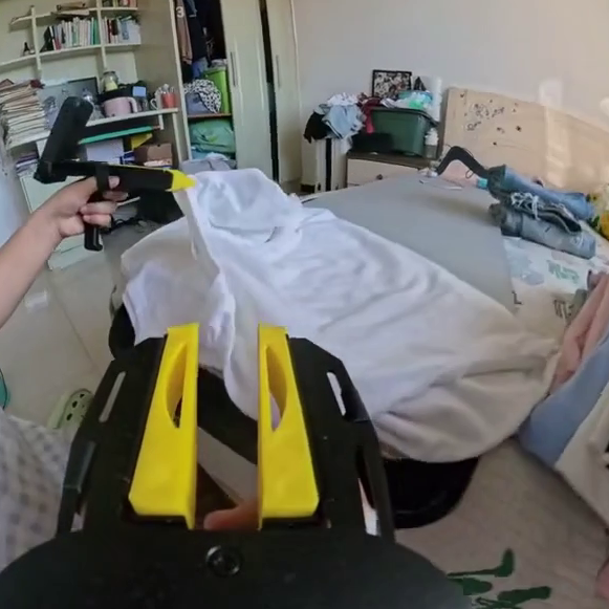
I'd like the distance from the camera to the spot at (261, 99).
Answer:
269.7 cm.
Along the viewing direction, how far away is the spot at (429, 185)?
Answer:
136.9 cm.
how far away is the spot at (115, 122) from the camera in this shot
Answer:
183.6 cm.
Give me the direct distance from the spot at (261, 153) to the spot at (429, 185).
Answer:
219.2 cm.
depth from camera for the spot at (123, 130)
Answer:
194.0 cm.
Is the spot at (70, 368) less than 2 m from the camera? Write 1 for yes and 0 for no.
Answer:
1
